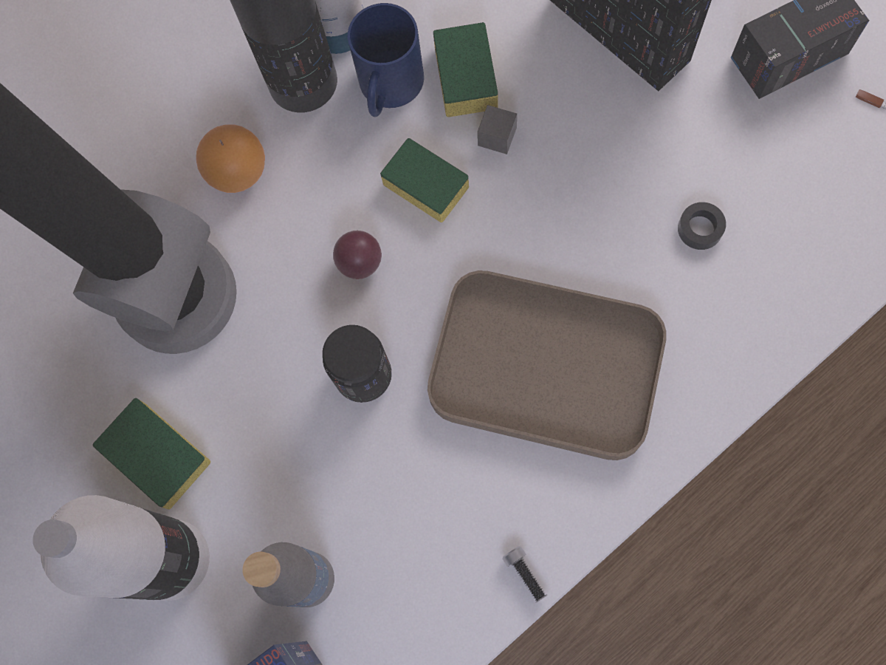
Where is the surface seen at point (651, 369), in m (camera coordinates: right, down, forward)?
(0.237, 0.042, 1.144)

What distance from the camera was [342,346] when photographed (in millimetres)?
1066

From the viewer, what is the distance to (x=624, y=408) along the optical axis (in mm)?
1134

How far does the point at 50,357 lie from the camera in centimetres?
119.0

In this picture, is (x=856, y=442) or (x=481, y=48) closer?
(x=481, y=48)

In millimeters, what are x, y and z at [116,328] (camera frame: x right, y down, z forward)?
(-388, -5, 1195)

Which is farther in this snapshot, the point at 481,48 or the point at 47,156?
the point at 481,48

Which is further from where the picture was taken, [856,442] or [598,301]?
[856,442]

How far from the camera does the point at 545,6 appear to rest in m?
1.284

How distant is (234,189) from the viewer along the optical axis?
3.925 feet

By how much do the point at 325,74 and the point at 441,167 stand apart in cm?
18.3

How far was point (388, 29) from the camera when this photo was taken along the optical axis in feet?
4.036

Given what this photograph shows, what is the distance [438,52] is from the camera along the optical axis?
122.8cm

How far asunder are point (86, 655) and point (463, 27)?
2.776ft

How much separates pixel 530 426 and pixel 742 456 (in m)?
0.926

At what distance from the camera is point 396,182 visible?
1.192 m

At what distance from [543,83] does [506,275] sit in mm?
268
